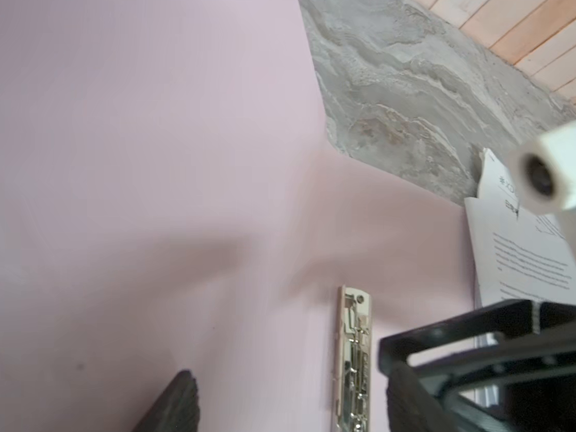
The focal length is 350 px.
What's the horizontal offset of the silver clip at 351,383 from the tool tip in this view?
Right: 4.0 centimetres.
How much approach distance remains between the fingertips and the silver clip at 351,383?
~8.5 centimetres.
